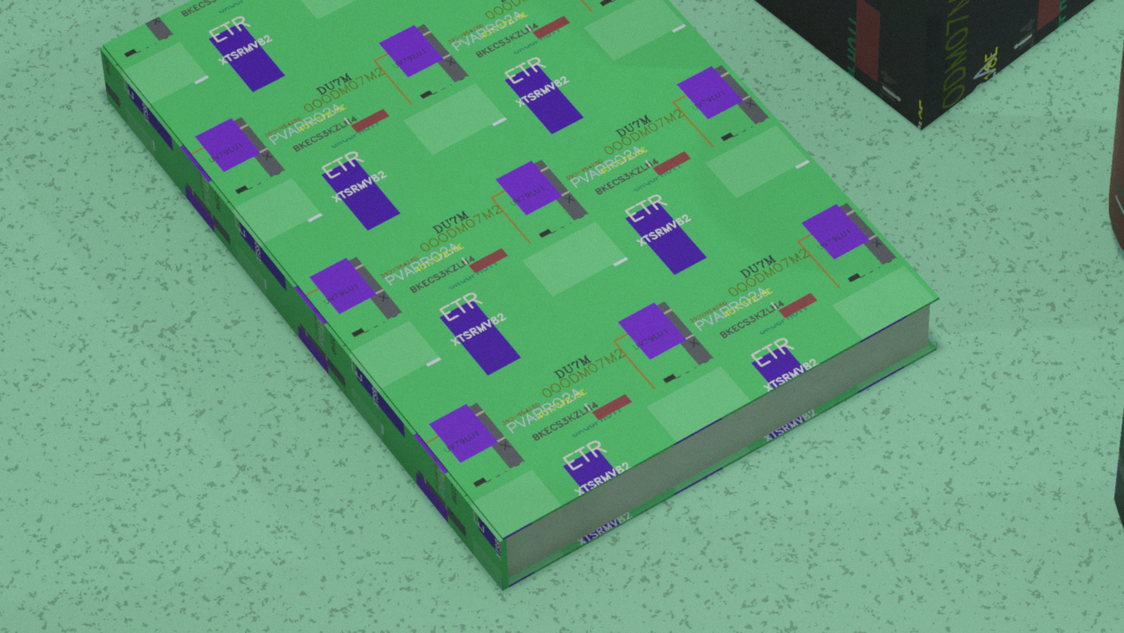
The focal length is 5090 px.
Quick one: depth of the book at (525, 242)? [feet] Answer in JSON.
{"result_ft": 4.6}
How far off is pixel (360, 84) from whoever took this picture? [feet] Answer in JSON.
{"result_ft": 4.7}
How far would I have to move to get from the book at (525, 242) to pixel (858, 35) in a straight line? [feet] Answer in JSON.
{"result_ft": 0.4}
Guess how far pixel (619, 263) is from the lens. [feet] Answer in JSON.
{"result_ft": 4.6}
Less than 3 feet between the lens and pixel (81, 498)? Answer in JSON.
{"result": false}
